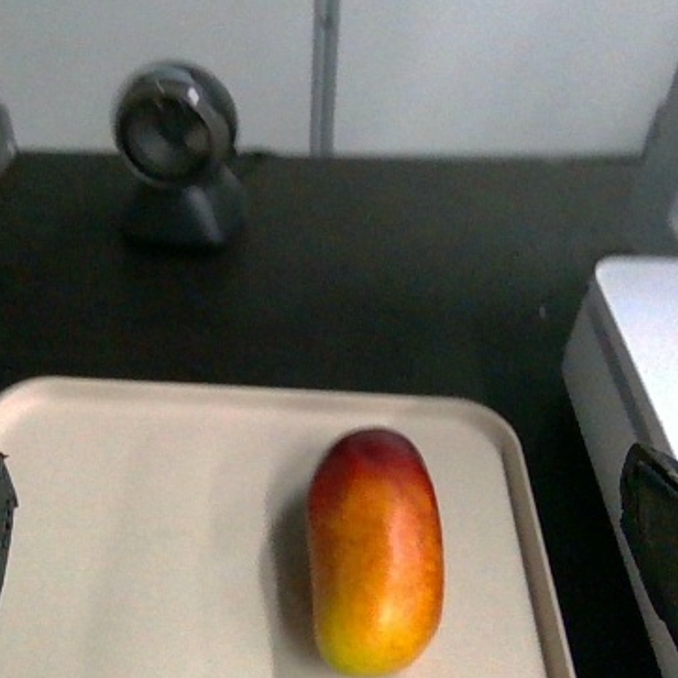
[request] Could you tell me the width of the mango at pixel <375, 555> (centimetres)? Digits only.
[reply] 6
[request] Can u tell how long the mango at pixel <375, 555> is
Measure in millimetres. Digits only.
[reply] 107
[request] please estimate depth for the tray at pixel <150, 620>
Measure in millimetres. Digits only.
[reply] 346
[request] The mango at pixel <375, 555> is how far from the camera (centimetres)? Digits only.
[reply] 31
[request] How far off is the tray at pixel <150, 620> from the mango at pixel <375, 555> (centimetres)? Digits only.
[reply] 11
